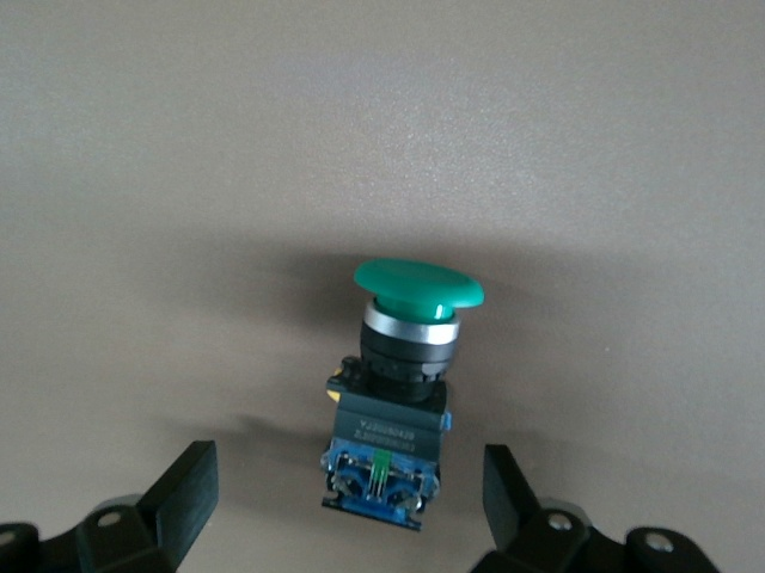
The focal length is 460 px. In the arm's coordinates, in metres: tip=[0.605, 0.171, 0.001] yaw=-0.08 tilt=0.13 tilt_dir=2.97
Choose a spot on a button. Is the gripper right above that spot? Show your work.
Button: pixel (399, 381)
Spot straight below the gripper: (355, 456)
Error right in the picture ≈ 0.018 m
Error up in the picture ≈ 0.035 m
Picture right, in the arm's axes = (cos(yaw), sin(yaw)) = (cos(-0.08), sin(-0.08)) = (0.997, -0.080)
Picture up, in the arm's axes = (-sin(yaw), cos(yaw)) = (0.080, 0.997)
Move = error right × picture right + error up × picture up = 0.018 × (0.997, -0.080) + 0.035 × (0.080, 0.997) = (0.021, 0.033) m
Goal = tip + move = (0.605, 0.171) + (0.021, 0.033) = (0.626, 0.204) m
Length of the move = √(0.021² + 0.033²) = 0.039 m
Lined up (within 0.02 m)? 0.039 ≥ 0.02, so no
